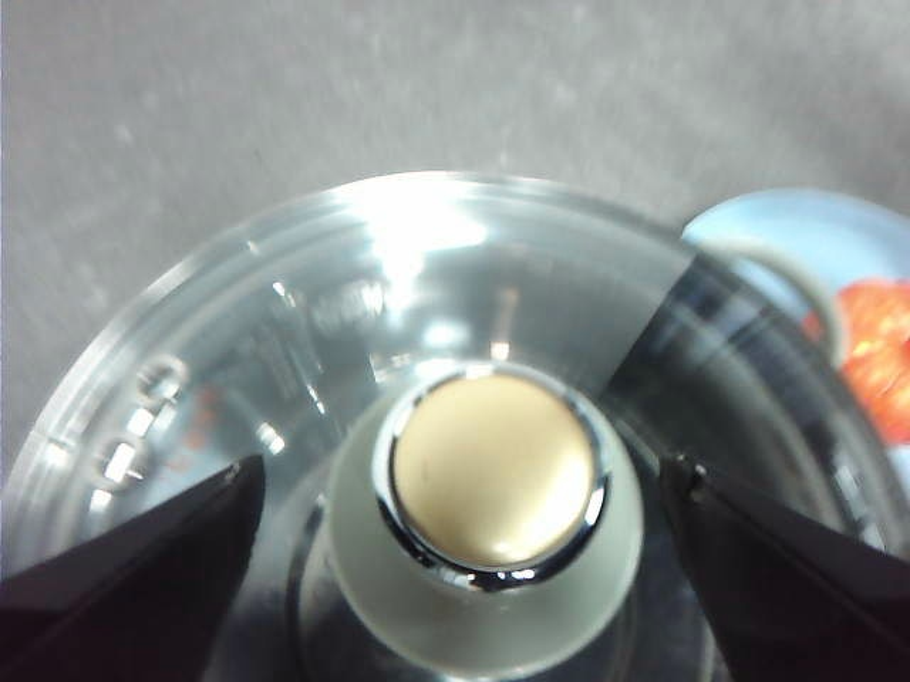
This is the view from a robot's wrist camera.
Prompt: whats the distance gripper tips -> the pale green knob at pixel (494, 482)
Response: My estimate: 1 centimeter.

